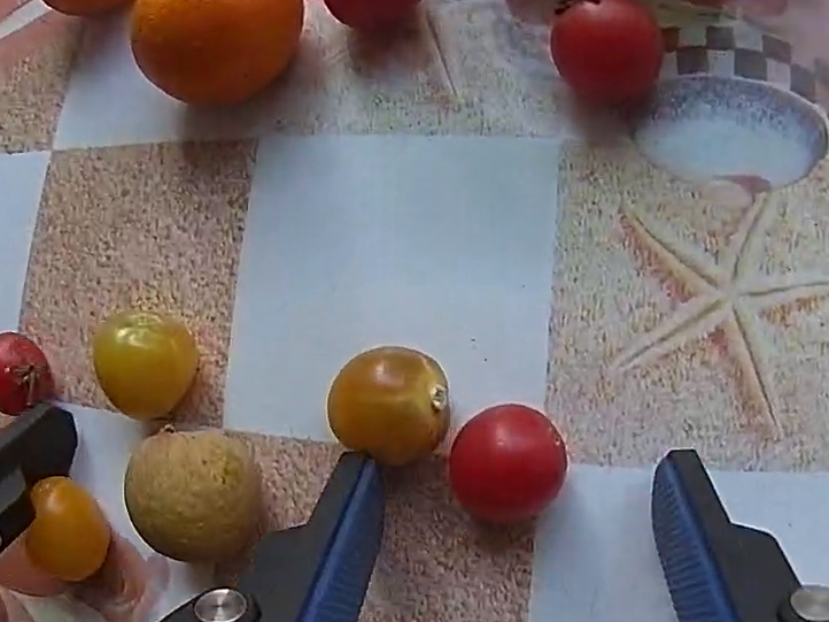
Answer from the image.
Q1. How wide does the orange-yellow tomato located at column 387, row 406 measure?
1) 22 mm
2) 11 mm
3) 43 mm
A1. 1) 22 mm

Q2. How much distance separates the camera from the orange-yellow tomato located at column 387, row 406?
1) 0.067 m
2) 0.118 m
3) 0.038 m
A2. 2) 0.118 m

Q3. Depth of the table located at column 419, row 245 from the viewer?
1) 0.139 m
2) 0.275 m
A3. 1) 0.139 m

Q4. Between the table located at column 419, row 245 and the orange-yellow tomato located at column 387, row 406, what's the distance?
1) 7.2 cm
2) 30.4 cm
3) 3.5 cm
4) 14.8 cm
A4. 3) 3.5 cm

